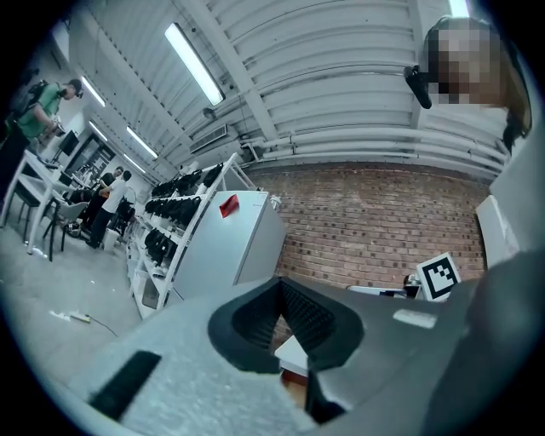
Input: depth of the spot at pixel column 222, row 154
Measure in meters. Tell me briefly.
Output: It's about 2.20 metres away.
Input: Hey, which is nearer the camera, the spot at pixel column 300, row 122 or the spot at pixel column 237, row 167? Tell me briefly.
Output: the spot at pixel column 237, row 167
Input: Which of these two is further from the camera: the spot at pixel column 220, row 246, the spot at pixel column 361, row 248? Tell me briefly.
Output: The farther one is the spot at pixel column 361, row 248.
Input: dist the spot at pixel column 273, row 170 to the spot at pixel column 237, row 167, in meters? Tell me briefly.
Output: Estimated: 0.82 metres.
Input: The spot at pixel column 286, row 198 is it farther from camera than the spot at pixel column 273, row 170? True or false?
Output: false
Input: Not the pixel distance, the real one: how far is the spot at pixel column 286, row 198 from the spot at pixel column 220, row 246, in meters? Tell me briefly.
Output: About 1.06 metres apart.
